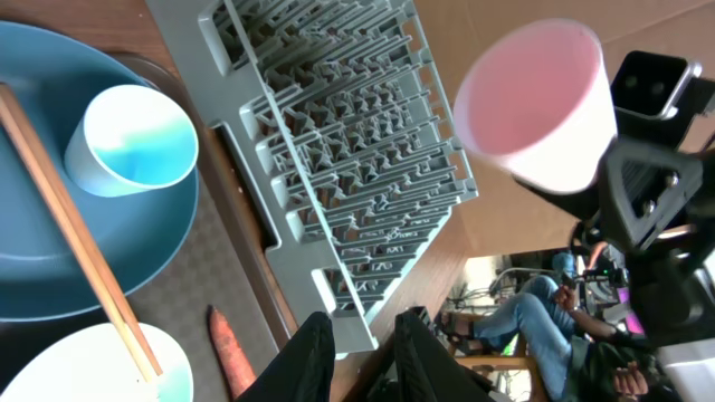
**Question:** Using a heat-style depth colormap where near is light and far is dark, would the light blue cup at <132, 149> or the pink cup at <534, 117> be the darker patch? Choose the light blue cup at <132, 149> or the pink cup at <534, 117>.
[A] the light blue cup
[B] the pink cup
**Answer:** A

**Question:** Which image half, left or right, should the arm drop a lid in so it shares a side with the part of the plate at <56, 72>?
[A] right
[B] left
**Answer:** B

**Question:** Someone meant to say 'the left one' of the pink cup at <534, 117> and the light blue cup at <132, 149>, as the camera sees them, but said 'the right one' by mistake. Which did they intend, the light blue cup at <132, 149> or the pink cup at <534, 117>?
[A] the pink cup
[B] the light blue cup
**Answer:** B

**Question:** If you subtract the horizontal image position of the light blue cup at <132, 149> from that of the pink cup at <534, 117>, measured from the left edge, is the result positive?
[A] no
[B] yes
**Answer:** B

